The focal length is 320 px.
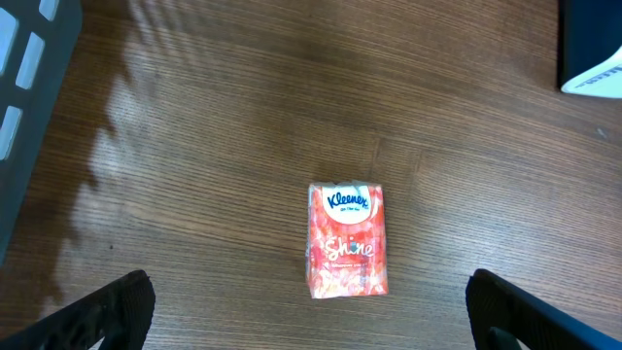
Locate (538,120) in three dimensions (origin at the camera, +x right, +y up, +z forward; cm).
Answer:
(20.2, 5.0, 27.8)

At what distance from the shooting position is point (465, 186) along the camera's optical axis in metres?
0.26

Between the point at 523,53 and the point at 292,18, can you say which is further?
the point at 523,53

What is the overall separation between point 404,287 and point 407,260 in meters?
0.02

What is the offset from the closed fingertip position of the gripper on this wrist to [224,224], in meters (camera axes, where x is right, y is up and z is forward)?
(-0.060, 0.000, 0.128)

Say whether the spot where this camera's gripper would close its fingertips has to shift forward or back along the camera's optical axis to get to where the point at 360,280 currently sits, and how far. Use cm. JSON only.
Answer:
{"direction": "forward", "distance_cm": 11.2}

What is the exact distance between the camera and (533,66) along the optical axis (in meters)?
0.28

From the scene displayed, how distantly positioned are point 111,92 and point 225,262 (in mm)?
139

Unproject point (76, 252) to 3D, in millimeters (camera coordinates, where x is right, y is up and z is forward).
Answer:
(-154, -50, 205)

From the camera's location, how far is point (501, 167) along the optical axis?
0.27 metres

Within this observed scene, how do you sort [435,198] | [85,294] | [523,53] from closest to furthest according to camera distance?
[85,294]
[435,198]
[523,53]

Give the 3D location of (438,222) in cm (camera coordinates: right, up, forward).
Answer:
(10.4, -3.8, 25.6)

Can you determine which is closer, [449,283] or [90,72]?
[90,72]

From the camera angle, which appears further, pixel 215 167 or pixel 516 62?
pixel 516 62

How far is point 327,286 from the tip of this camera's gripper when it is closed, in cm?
11.7

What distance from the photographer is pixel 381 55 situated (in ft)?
0.82

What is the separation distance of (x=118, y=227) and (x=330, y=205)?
5.63 inches

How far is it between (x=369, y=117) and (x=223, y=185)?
0.12 metres

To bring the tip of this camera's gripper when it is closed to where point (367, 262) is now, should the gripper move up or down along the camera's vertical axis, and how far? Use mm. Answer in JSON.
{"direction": "down", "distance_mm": 23}

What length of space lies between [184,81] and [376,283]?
191 millimetres

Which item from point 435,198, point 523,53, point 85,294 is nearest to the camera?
point 85,294

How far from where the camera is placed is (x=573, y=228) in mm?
284

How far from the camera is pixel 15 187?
19.2 centimetres

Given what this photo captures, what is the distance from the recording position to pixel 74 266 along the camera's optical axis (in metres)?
0.20

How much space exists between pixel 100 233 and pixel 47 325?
0.553ft

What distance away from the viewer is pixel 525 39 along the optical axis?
277mm

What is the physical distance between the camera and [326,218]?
0.21 m
